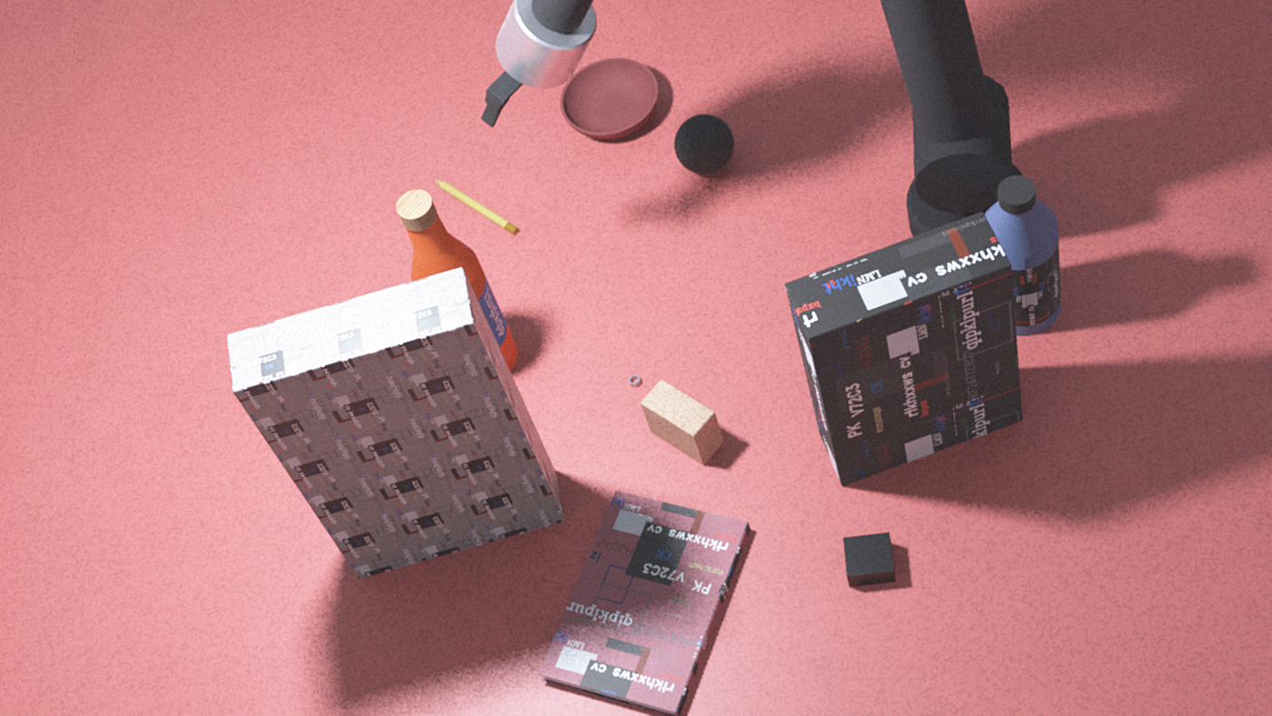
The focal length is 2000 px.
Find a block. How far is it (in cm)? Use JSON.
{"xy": [869, 560], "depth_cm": 162.0}
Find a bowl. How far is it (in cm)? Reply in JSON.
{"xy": [609, 98], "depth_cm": 197.0}
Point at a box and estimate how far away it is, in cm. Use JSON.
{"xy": [399, 422], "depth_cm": 155.3}
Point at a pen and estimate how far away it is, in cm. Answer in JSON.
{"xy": [477, 206], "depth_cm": 192.2}
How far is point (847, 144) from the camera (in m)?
1.884
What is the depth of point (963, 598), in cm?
160.6
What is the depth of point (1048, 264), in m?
1.657
